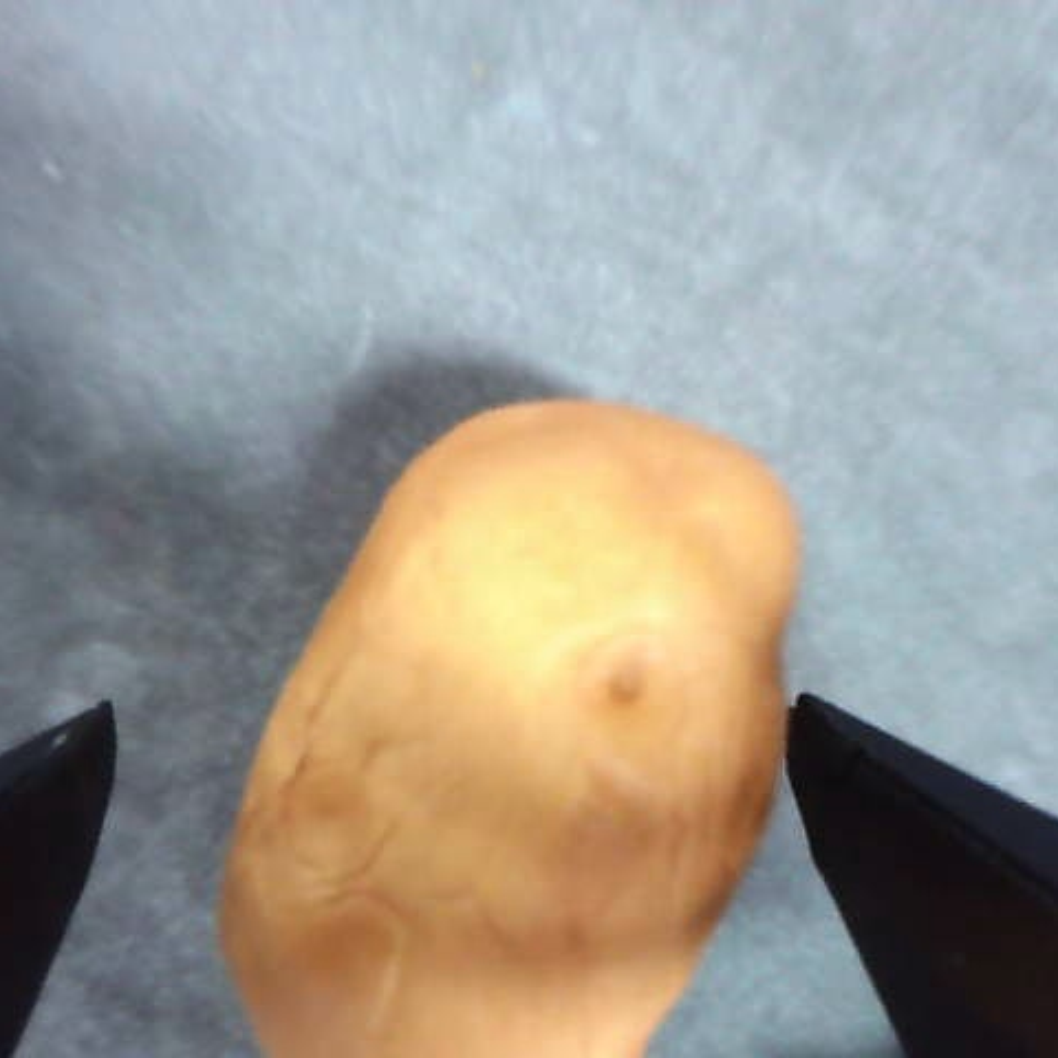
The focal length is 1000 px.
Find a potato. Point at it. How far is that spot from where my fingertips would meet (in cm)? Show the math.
Where the fingertips would meet: pixel (452, 733), depth ≈ 13.3 cm
Potato: pixel (516, 765), depth ≈ 11.0 cm
Forward = object depth - fingertip depth = 11.0 - 13.3 = -2.3 cm
Right of the fingertips ≈ 0.7 cm
Down from the fingertips ≈ -0.1 cm
Straight-line distance = √(forward² + right² + down²) = √((-2.3)² + 0.7² + (-0.1)²) = 2.4 cm
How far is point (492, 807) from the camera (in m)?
0.110
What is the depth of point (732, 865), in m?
0.113
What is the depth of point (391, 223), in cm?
17.2
